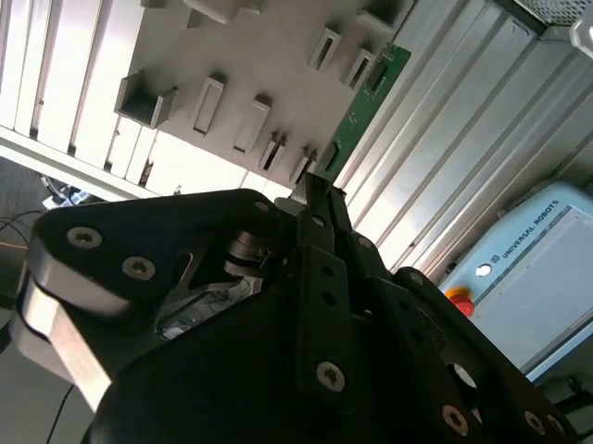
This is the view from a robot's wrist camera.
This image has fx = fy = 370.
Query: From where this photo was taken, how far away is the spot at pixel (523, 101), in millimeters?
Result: 360mm or so.
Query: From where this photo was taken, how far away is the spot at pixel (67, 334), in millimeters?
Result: 71mm or so.
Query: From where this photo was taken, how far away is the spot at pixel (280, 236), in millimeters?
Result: 118mm or so.
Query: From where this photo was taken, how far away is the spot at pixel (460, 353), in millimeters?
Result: 104mm or so.
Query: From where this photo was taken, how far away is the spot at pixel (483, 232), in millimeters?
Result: 437mm or so.
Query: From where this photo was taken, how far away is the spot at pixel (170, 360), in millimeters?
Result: 62mm or so.
